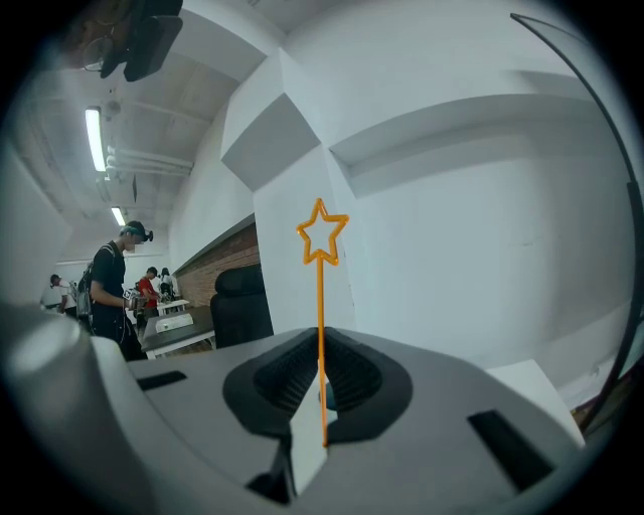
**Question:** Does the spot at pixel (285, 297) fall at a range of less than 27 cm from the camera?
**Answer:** nope

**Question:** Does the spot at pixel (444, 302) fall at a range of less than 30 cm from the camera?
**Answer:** nope

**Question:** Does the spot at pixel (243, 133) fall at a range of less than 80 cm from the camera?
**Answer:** yep

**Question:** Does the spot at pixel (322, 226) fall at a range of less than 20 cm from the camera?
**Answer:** nope

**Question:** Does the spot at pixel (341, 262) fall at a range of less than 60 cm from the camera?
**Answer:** yep

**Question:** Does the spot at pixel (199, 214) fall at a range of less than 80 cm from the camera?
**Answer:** nope

